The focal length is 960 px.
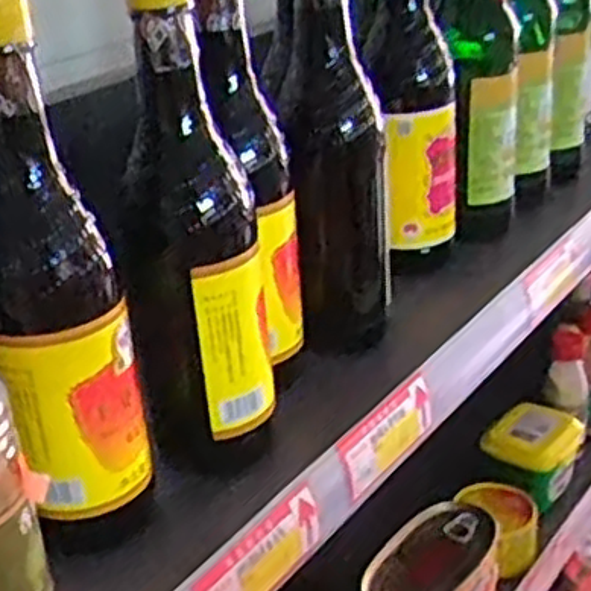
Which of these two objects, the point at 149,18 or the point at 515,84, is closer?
the point at 149,18

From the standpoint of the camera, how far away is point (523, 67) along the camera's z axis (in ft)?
2.442

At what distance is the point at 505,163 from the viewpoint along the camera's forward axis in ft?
2.515

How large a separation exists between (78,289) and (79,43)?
16.69 inches

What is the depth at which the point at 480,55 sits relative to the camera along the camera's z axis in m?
0.754

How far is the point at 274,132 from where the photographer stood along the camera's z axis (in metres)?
0.517

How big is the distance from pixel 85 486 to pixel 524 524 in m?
0.543

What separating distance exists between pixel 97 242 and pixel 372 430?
0.623 feet

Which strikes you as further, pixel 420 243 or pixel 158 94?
pixel 420 243

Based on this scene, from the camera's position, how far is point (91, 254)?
1.336 feet

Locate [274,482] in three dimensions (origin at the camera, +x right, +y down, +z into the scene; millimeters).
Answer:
(-12, 104, 527)

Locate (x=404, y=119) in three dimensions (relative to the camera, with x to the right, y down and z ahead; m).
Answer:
(0.074, -0.120, 0.667)

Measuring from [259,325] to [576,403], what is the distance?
584 millimetres

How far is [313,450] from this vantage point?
554 mm

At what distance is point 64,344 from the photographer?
40.0cm

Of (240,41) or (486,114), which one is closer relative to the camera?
(240,41)

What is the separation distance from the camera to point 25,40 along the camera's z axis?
368mm

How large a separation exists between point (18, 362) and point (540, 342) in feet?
2.164

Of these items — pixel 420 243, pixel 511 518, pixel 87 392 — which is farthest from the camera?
pixel 511 518

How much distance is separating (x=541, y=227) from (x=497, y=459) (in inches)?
8.58

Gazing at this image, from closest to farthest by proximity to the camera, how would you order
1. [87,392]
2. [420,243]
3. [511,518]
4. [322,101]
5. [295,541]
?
[87,392]
[295,541]
[322,101]
[420,243]
[511,518]

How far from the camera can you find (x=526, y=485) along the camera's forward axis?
0.885 meters

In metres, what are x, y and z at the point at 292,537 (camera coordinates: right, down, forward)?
(-0.001, 0.116, 0.455)
